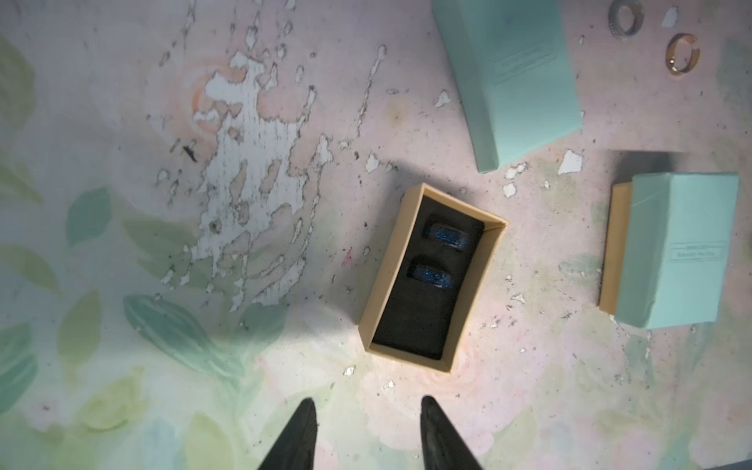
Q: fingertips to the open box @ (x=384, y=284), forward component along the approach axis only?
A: 4.2 centimetres in the pointing direction.
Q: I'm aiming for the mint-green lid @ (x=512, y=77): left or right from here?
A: I'd say right.
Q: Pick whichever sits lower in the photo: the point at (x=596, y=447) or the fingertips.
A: In the photo, the point at (x=596, y=447) appears lower than the fingertips.
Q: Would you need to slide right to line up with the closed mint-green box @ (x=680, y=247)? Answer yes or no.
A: yes
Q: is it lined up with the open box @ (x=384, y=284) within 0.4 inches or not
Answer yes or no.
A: no
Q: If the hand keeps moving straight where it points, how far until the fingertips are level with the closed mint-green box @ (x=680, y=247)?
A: The closed mint-green box @ (x=680, y=247) is 6.2 centimetres ahead.
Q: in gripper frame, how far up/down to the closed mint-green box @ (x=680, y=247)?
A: The up/down offset of the closed mint-green box @ (x=680, y=247) from the tool axis, in the end effector's frame, is 2.8 centimetres up.
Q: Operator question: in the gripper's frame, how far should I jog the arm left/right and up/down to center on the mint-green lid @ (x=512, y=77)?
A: Aligning the claw with the mint-green lid @ (x=512, y=77) in the tool frame takes 6.7 centimetres right and 10.1 centimetres up.
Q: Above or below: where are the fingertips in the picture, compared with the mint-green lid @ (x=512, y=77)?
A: The fingertips appear below the mint-green lid @ (x=512, y=77) in the picture.
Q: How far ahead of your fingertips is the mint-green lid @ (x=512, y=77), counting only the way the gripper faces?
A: Still 8.1 centimetres.
